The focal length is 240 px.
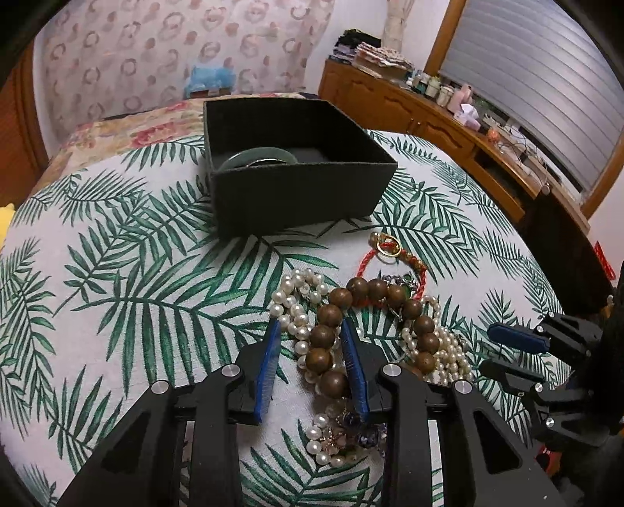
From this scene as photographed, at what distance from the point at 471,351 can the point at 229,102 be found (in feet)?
0.965

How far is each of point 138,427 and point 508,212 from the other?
4.258 feet

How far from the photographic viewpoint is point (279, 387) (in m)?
0.112

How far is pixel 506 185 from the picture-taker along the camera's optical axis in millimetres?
852

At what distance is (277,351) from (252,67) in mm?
2080

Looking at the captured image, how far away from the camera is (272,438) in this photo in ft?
0.315

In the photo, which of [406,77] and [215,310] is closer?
[215,310]

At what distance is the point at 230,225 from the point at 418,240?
0.516 ft

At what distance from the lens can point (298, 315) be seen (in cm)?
13.0

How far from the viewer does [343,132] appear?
200 millimetres

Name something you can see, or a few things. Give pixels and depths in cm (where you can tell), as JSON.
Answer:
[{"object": "black open box", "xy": [304, 195], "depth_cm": 14.8}, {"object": "red cord bracelet", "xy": [367, 261]}, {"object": "white pearl strand", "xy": [296, 308]}, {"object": "gold ring", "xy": [388, 246]}, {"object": "leaf-print cloth", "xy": [117, 273], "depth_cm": 12.1}, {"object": "cluttered wooden cabinet", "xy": [429, 117], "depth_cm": 104.1}]

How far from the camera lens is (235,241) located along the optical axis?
157mm

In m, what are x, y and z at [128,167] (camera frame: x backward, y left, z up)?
(-0.177, 0.189, 0.101)

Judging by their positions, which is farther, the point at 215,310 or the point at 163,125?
the point at 163,125

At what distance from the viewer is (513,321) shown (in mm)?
175

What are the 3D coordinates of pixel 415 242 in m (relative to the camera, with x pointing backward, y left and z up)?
(-0.198, -0.091, 0.021)

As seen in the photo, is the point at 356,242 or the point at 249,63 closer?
the point at 356,242

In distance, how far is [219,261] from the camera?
0.145 meters
